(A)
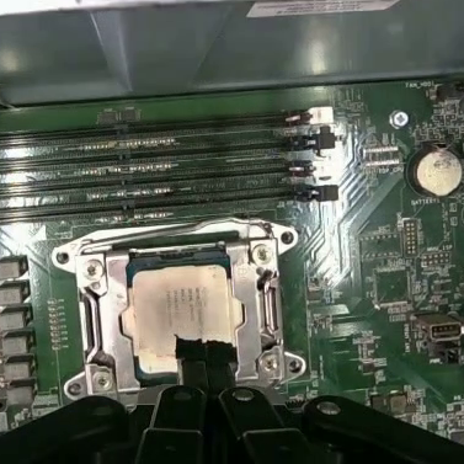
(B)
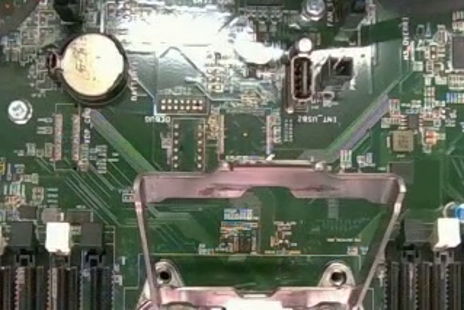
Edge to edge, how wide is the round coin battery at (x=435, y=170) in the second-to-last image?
23 mm
